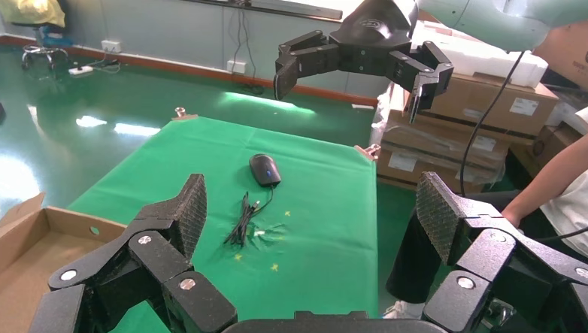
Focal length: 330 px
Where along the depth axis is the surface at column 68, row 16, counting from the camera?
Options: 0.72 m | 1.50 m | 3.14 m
3.14 m
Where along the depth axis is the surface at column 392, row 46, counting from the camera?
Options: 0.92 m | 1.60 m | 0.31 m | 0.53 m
0.31 m
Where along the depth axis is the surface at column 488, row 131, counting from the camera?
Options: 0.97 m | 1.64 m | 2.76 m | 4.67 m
1.64 m
